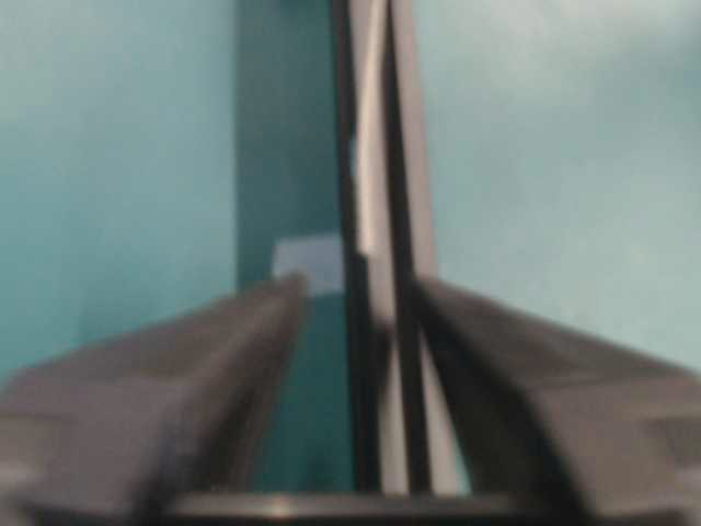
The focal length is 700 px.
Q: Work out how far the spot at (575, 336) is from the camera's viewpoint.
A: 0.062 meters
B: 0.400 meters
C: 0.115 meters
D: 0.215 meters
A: C
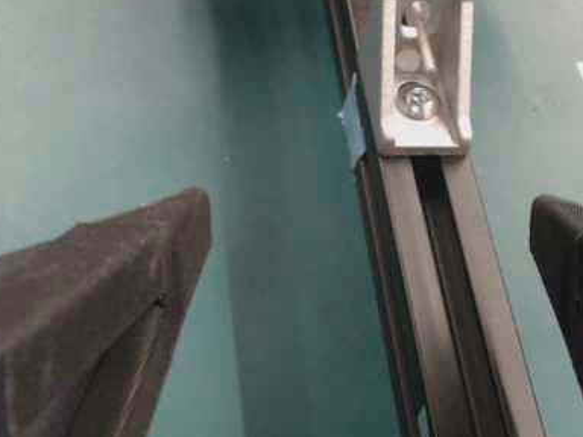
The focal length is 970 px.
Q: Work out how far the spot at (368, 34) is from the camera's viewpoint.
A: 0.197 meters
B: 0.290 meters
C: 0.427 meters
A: A
